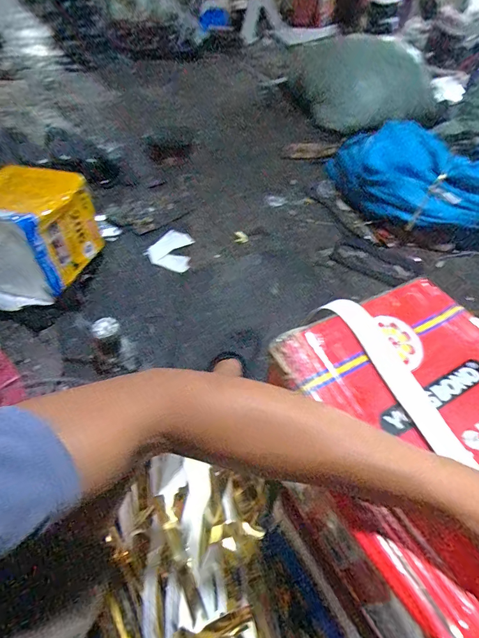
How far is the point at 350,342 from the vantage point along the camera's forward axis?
38.0cm

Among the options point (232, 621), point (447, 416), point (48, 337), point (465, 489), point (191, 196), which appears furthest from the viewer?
point (191, 196)

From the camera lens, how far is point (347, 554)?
59.3 centimetres

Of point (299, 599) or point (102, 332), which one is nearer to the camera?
point (299, 599)

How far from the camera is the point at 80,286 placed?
3.044 feet

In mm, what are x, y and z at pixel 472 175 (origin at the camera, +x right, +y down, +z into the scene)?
(666, -411, 1017)

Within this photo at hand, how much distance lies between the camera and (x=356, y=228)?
49.66 inches

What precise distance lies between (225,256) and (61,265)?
0.466 meters

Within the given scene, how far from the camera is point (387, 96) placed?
1.540 meters

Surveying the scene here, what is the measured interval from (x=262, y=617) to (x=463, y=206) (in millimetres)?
1152

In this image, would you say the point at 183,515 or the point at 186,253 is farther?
the point at 186,253

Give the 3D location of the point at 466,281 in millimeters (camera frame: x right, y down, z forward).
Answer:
(725, -119, 1138)

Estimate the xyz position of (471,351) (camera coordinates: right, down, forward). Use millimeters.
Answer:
(252, 35, 389)

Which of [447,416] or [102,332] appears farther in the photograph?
[102,332]

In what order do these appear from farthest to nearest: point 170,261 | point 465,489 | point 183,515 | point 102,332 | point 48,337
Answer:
point 170,261 > point 48,337 > point 102,332 > point 183,515 > point 465,489

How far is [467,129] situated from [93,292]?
1.341 meters

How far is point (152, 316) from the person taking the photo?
96.7cm

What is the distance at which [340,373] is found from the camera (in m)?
0.362

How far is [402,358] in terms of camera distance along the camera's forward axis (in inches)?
14.93

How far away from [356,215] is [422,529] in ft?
3.725

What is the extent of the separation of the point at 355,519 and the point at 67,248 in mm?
897

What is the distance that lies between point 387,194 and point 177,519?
110.1 centimetres

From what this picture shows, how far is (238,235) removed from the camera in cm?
117.0
